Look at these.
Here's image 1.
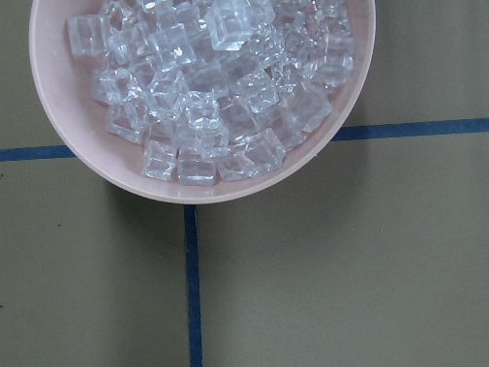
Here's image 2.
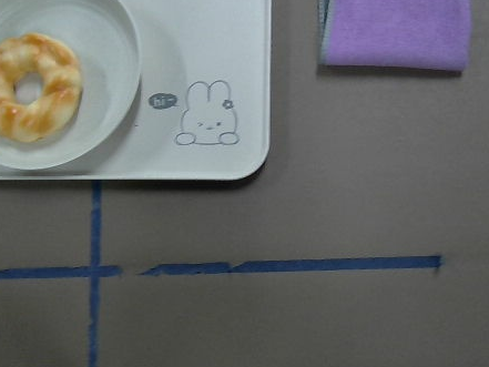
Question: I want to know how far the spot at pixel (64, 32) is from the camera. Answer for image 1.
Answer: 295 mm, roughly.

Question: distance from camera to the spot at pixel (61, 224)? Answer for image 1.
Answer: Approximately 364 mm.

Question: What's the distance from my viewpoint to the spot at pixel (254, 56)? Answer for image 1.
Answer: Maybe 290 mm.

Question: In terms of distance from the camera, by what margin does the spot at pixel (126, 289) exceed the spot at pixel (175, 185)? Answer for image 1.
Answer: About 62 mm.

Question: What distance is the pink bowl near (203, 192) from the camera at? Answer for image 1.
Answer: Approximately 278 mm.

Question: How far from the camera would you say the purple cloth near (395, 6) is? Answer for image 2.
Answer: The camera is 462 mm from the purple cloth near (395, 6).

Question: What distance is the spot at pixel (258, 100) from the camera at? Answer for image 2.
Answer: About 477 mm from the camera.

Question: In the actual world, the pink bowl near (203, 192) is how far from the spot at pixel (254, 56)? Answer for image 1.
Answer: They're about 93 mm apart.

